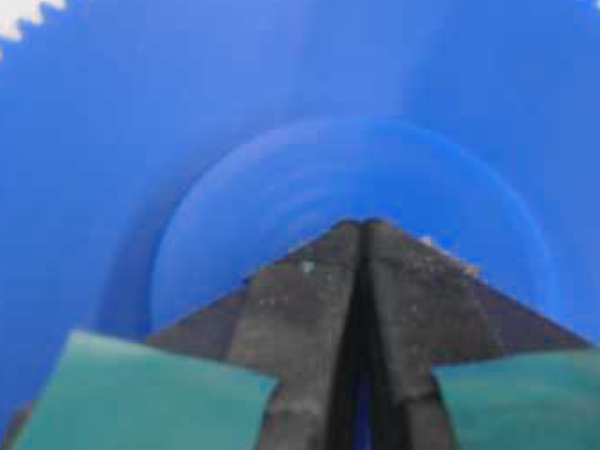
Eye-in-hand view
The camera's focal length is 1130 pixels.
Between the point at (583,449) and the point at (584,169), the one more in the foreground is the point at (583,449).
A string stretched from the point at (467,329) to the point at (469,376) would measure 0.018 m.
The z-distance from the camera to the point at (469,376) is 0.086 m.
